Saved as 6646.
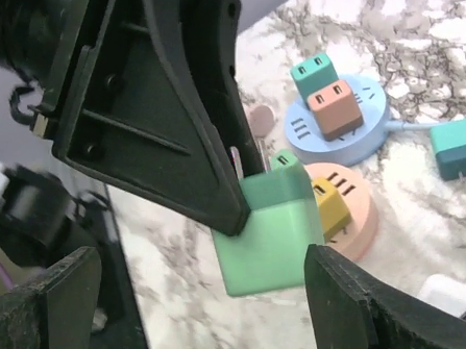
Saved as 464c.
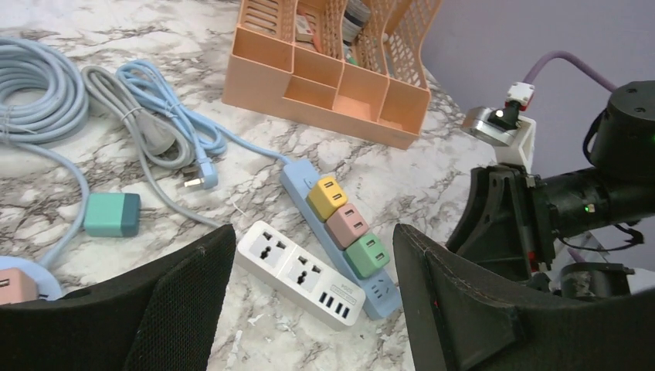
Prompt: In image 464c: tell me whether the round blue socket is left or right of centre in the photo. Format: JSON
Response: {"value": "left"}

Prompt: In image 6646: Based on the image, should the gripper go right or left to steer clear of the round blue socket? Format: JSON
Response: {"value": "left"}

